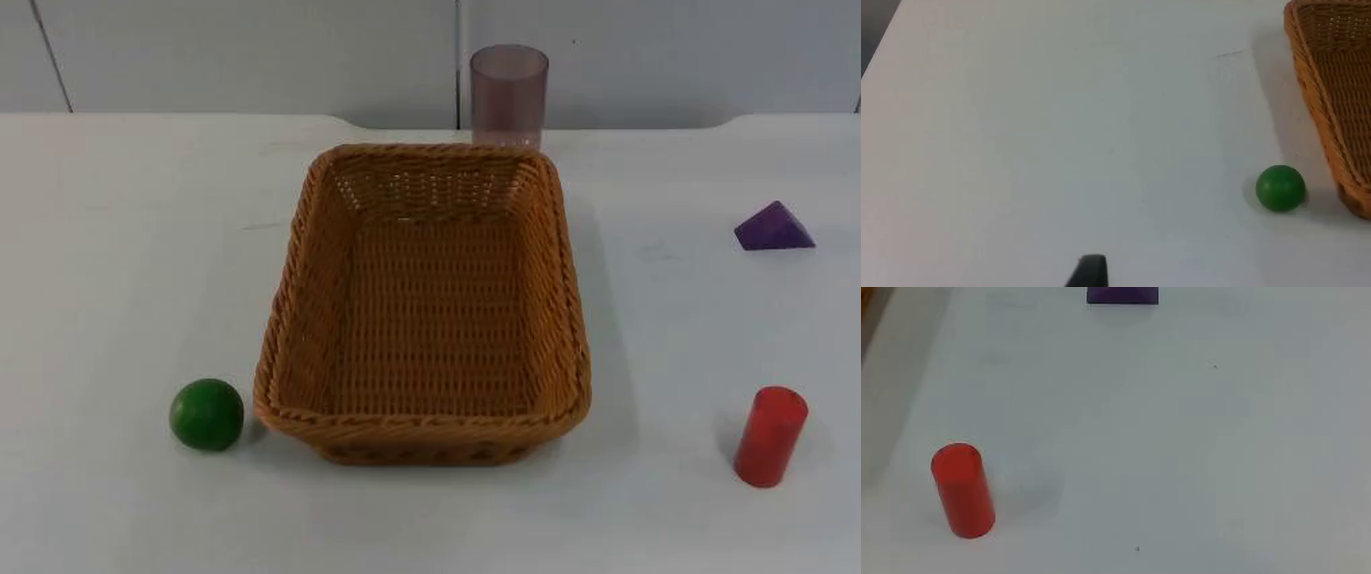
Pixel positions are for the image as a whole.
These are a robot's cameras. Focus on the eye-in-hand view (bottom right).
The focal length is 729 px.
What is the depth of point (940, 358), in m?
0.544
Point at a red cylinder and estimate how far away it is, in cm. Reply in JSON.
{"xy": [963, 490], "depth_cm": 40.5}
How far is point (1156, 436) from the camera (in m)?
0.494
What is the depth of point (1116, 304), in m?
0.589
